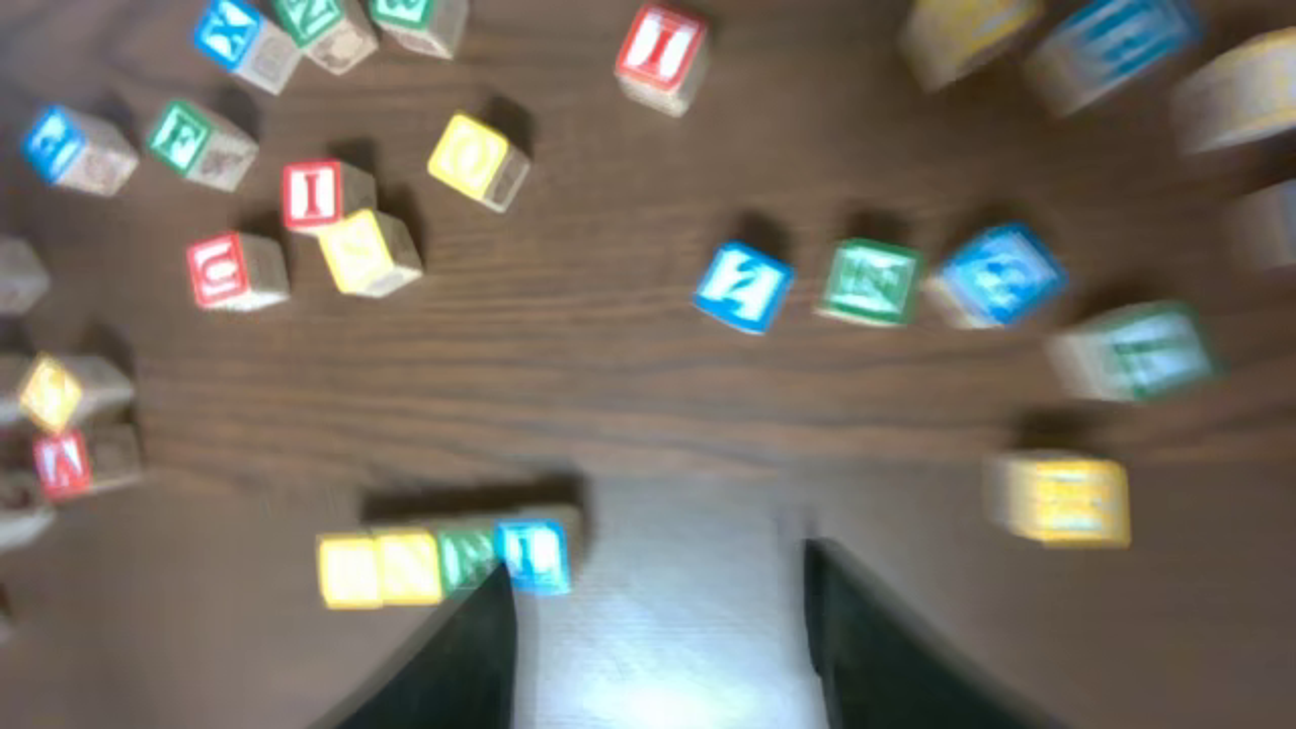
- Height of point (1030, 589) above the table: 0 mm
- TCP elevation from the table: 213 mm
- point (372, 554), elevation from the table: 32 mm
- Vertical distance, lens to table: 305 mm
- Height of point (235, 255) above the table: 31 mm
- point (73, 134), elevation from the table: 34 mm
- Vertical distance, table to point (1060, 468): 30 mm
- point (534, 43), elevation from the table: 0 mm
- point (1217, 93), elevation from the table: 17 mm
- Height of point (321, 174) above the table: 31 mm
